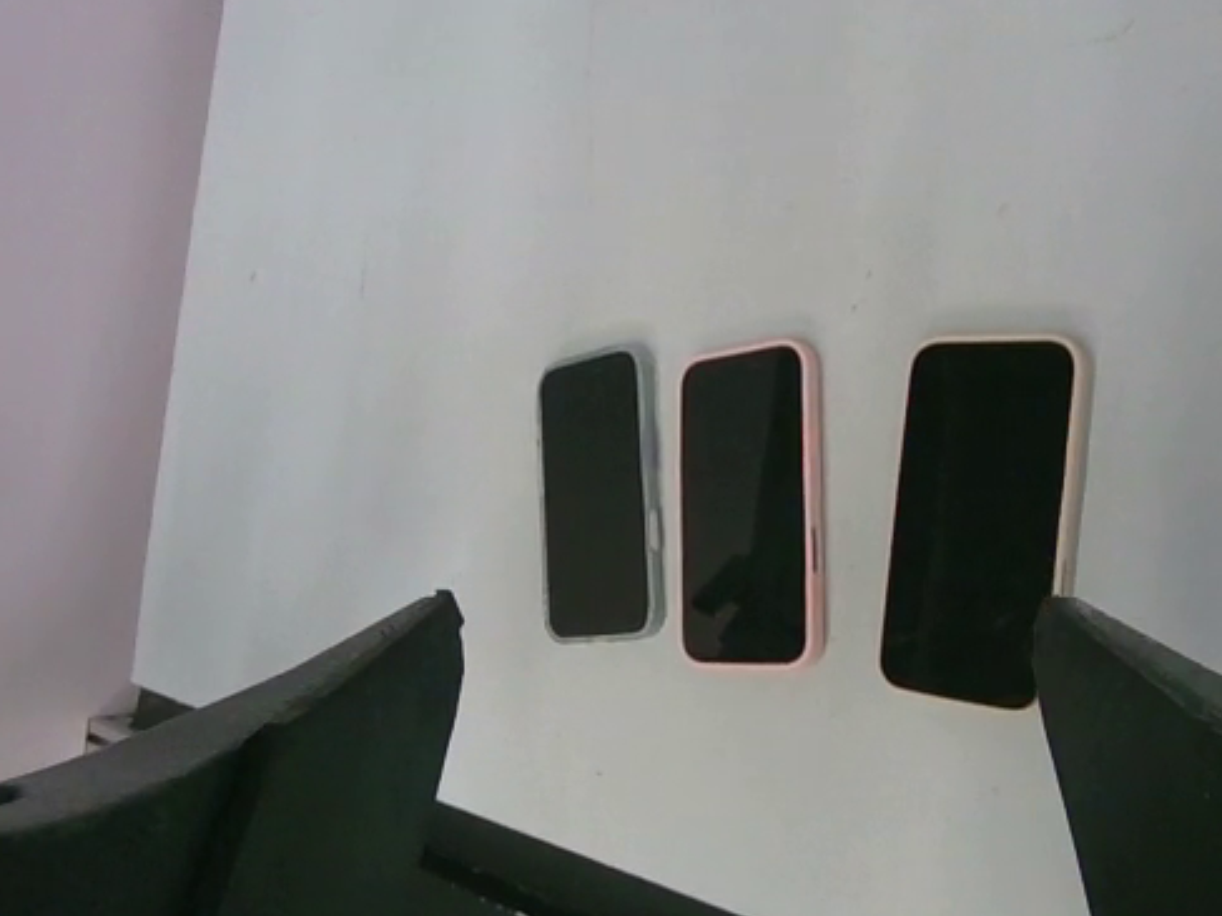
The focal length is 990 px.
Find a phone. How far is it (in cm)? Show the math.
Position in the image: (749, 402)
Endpoints: (751, 347), (751, 666)
Span in pixels = 666 − 347 = 319 px
True span ≈ 14.8 cm
Depth = focal length × true span / span in pixels = 990 × 14.8 / 319 = 45.9 cm
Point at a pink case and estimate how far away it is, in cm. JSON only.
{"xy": [776, 345], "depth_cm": 45.6}
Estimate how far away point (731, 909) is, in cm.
45.5
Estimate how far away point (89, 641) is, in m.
0.796
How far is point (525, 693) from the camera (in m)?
0.540
